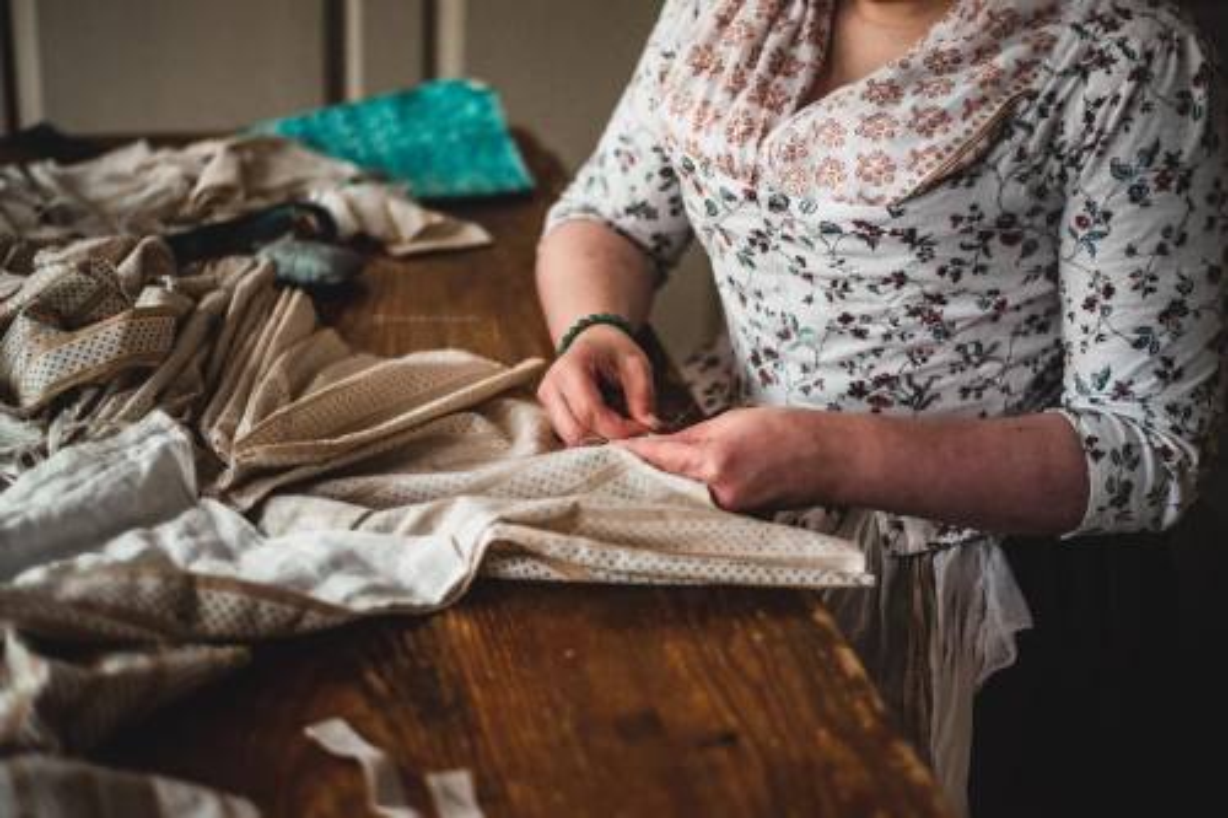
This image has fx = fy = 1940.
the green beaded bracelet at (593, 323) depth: 1541 mm.
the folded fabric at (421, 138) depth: 2119 mm.
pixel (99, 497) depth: 1174 mm.
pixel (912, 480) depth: 1319 mm.
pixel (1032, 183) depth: 1394 mm.
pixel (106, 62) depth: 2719 mm.
